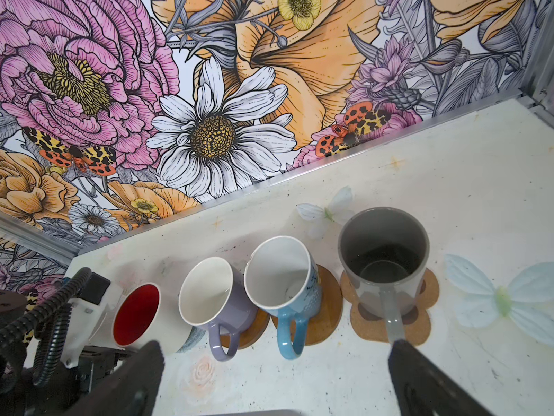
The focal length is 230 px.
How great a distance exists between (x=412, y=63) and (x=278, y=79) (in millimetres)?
223

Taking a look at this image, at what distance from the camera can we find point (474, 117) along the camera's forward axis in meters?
0.41

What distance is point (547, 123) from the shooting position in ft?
1.16

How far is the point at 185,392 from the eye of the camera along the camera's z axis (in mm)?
338

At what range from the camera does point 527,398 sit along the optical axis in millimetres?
210

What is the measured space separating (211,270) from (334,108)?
34.7cm

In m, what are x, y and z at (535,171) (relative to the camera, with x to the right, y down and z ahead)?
(0.351, -0.045, 0.321)

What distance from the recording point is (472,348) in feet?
0.80

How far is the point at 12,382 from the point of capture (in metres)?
0.19

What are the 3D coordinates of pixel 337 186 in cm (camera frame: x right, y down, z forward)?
(11.4, -3.6, 44.3)

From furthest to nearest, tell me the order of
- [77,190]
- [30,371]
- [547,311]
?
[77,190], [547,311], [30,371]

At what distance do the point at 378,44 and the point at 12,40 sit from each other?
0.54 m

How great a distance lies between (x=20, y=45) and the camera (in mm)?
357

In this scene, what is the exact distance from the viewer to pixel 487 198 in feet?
1.07

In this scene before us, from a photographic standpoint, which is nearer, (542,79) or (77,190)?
(542,79)

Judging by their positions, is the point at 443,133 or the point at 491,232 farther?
the point at 443,133

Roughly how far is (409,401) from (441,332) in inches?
9.55
